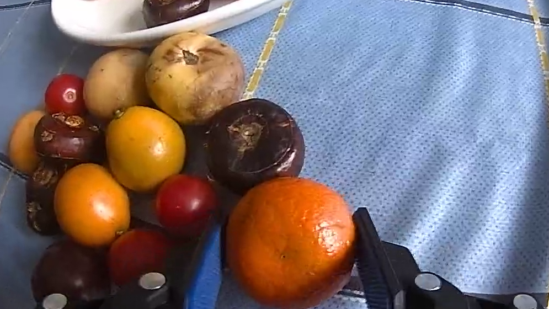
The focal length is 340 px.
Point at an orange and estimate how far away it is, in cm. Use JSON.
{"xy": [291, 229], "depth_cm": 9.9}
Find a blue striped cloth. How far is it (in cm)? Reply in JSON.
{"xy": [493, 80], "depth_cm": 15.1}
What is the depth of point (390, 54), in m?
0.168
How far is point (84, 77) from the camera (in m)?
0.198
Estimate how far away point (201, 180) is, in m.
0.131
